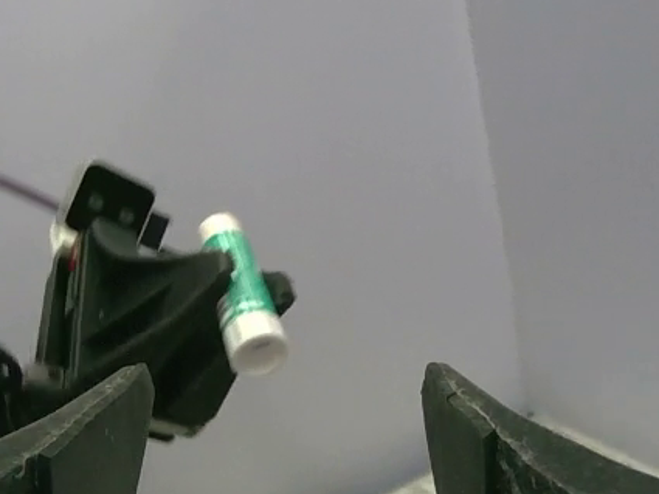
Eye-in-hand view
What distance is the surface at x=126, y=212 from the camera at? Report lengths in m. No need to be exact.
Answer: Depth: 0.34 m.
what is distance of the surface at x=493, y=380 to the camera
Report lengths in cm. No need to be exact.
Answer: Estimated at 94 cm.
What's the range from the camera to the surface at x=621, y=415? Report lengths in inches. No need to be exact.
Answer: Roughly 31 in from the viewpoint.
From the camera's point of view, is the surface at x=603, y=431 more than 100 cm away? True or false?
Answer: false
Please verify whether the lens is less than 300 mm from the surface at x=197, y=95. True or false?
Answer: false
